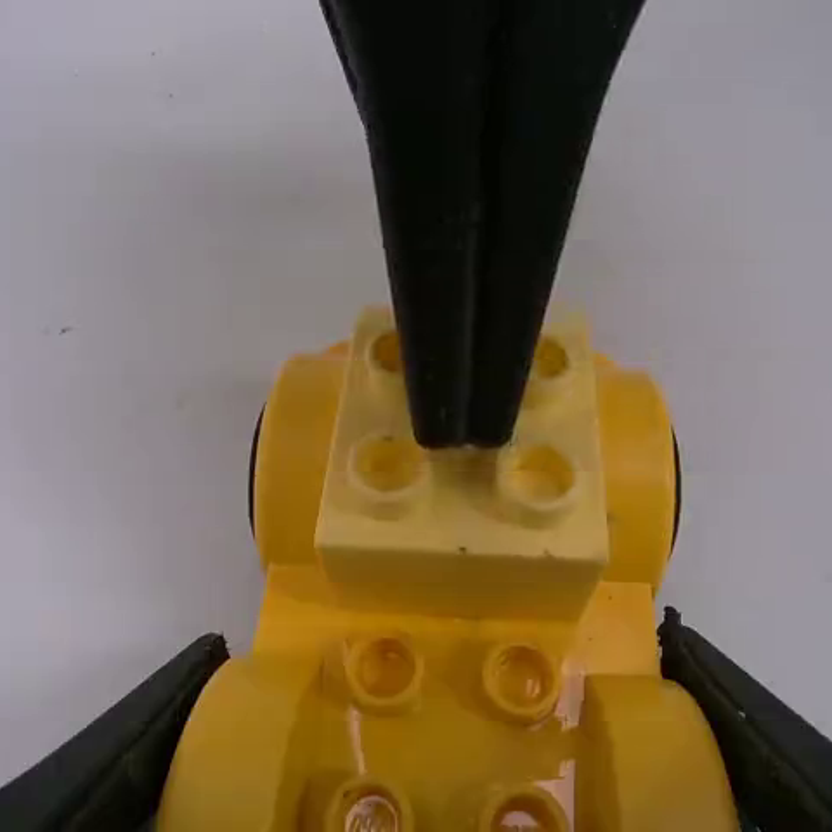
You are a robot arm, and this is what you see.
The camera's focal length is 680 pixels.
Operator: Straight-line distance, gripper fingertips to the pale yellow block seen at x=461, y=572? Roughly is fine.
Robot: approximately 3 cm
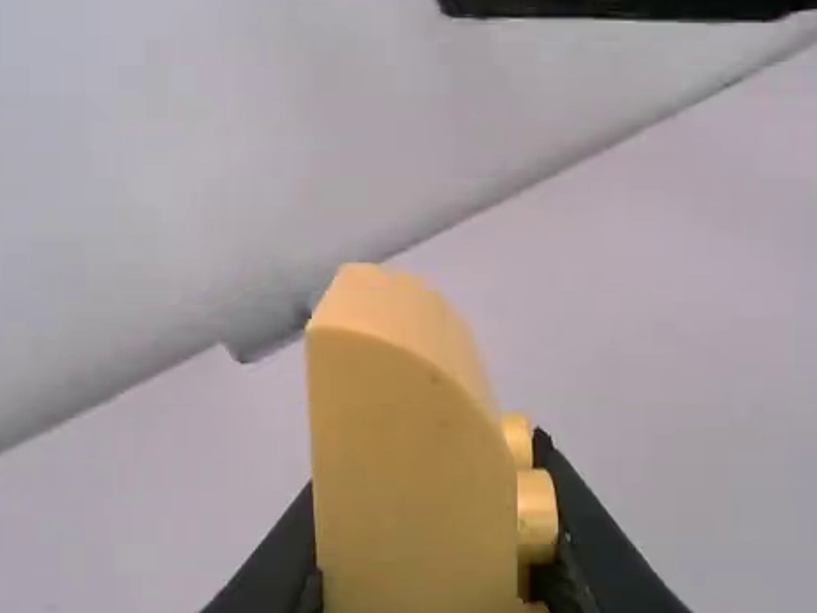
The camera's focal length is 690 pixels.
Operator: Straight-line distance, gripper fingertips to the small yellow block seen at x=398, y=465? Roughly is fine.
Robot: approximately 3 cm
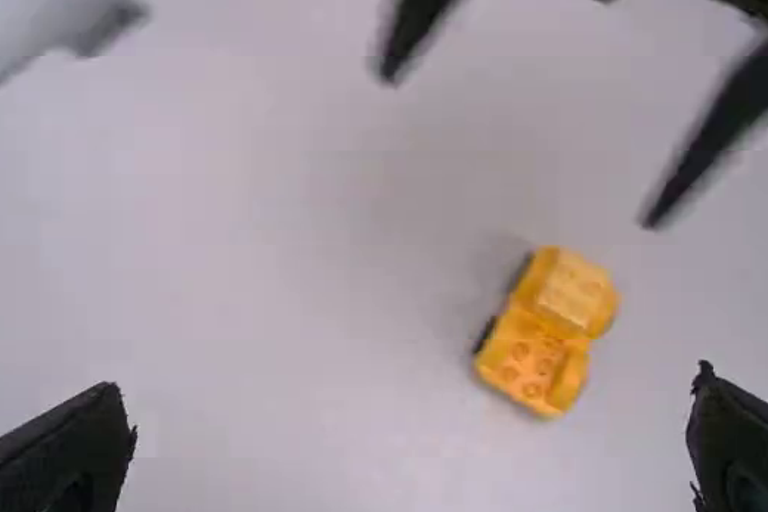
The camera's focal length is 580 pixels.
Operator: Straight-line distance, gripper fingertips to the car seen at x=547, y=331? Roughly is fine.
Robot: approximately 25 cm
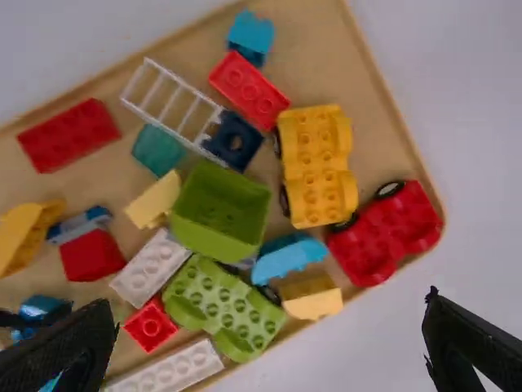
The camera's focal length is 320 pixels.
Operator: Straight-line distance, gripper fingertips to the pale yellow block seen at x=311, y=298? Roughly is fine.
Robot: approximately 17 cm
